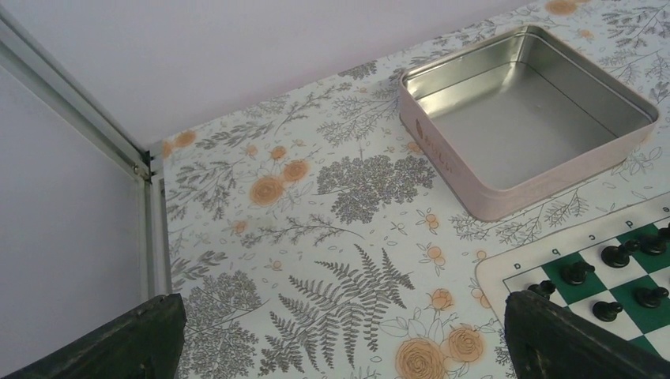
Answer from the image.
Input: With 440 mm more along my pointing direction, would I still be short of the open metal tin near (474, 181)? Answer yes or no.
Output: no
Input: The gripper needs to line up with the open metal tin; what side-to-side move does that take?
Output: right by 119 mm
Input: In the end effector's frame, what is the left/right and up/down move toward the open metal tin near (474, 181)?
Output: right by 119 mm and down by 52 mm
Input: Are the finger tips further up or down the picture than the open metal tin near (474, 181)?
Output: down
